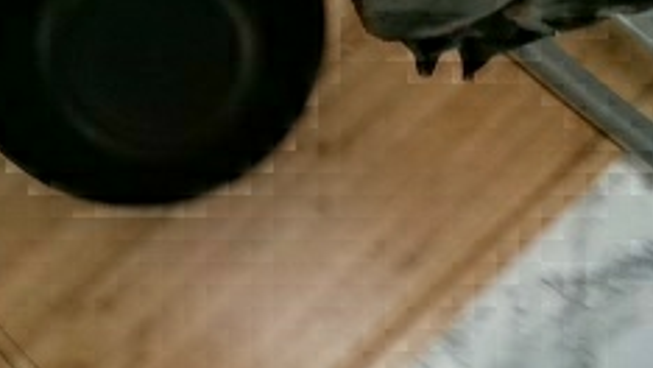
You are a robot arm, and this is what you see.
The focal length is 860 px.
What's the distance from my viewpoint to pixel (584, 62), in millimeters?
Looks like 463 millimeters.
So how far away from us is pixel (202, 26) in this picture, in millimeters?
448 millimeters from the camera.
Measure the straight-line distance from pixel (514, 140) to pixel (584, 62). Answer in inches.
I get 2.2 inches.
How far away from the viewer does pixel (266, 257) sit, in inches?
About 17.2 inches from the camera.
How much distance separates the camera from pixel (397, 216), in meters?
The camera is 0.446 meters from pixel (397, 216).
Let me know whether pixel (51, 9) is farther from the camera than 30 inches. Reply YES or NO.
NO
